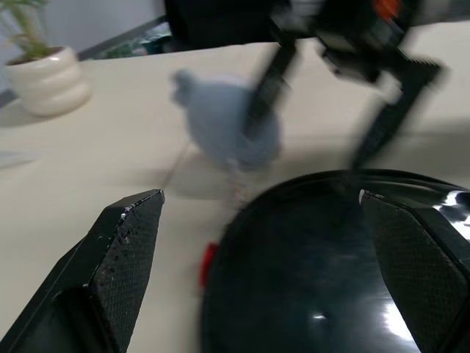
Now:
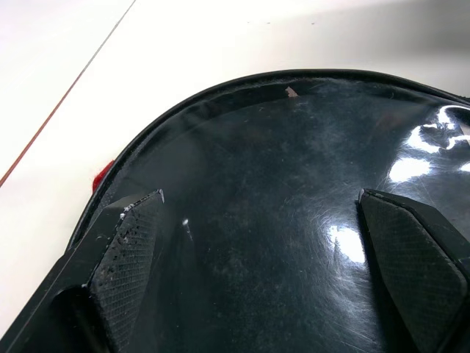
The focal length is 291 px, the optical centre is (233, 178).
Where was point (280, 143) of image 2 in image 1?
[341, 224]
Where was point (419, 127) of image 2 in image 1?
hidden
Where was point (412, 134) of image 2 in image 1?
hidden
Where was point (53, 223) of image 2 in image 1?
[180, 287]
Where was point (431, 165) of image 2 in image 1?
hidden
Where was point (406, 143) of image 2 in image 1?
hidden
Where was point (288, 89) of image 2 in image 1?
[338, 186]
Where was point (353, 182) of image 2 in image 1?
hidden
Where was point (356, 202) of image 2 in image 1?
hidden
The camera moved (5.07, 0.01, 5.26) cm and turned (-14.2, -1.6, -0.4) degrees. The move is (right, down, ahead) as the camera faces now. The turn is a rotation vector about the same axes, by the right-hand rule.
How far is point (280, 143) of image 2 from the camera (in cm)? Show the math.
Match in image 1: (341, 224)
Lens distortion: small
Corrected for the turn = (341, 224) rotated by (14.2, 1.6, 0.4) degrees = (349, 152)
Shift in x = 349 - 280 = 69 px
Pixels from centre = 349 - 233 = 116 px
Depth = (focal length * move right - pixels from centre * move ahead) / shift = (291 * 5.07 - 116 * 5.26) / 69 = (1475.37 - 610.16) / 69 = 865.21 / 69 = 12.5 cm
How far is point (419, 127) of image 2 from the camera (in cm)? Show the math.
Match in image 1: hidden, so can't triangulate
Depth: about 11.5 cm
